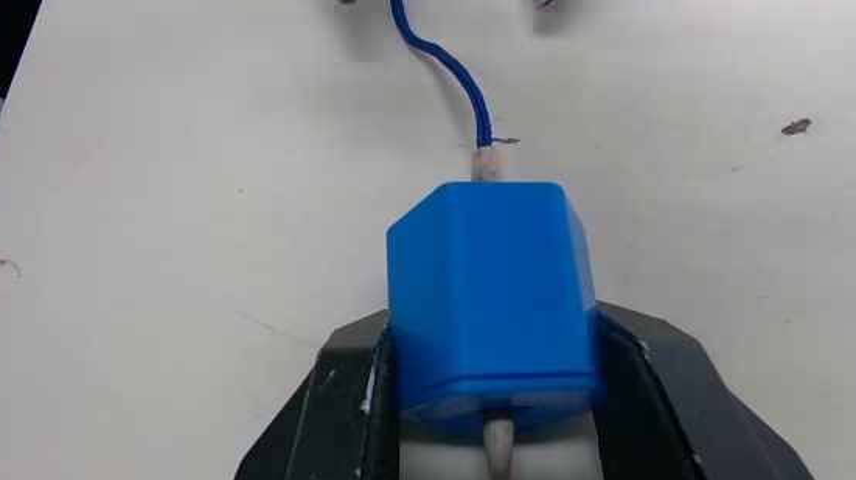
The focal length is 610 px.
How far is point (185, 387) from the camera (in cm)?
9.9
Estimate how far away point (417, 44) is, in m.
0.13
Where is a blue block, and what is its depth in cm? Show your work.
Location: (493, 316)
Edges: (483, 183), (501, 406)
Size in the image = sqrt((501 - 483)**2 + (406 - 183)**2) = 224 px
Physical size ~ 3.1 cm
Distance = focal length * physical size / size in the image = 610 * 3.1 / 224 = 8.4 cm
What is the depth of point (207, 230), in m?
0.11
